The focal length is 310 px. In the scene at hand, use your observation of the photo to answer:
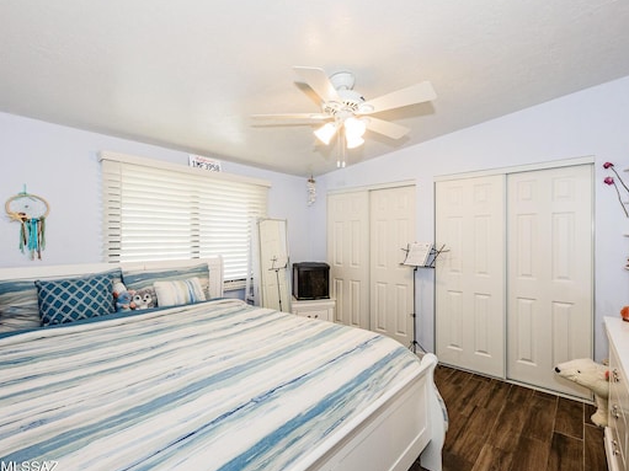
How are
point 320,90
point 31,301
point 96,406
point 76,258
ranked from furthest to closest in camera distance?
point 76,258 → point 31,301 → point 320,90 → point 96,406

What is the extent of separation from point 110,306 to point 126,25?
2009mm

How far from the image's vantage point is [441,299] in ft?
10.7

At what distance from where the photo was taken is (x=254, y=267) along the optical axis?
383 cm

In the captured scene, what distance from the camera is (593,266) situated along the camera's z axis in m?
2.34

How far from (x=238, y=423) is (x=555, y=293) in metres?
2.83

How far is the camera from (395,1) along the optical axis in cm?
141

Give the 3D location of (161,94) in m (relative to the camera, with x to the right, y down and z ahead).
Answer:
(-1.04, -0.98, 2.21)

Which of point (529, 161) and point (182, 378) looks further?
point (529, 161)

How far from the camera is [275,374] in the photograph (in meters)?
1.49

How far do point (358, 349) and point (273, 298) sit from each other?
2.22 meters

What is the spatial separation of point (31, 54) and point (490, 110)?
3263 millimetres

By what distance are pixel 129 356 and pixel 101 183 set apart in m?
1.80

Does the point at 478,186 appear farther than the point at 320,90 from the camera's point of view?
Yes

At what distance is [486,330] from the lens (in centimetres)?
293

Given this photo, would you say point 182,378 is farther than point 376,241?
No

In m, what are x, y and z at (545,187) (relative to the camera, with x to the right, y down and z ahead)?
(2.13, -0.44, 2.58)

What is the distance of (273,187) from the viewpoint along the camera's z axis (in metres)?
4.23

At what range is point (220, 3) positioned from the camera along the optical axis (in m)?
1.43

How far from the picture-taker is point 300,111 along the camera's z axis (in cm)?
249

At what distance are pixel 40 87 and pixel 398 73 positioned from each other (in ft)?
7.62

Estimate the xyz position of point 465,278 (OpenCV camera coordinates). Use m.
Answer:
(1.61, 0.45, 3.07)

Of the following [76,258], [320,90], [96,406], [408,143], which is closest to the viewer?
[96,406]
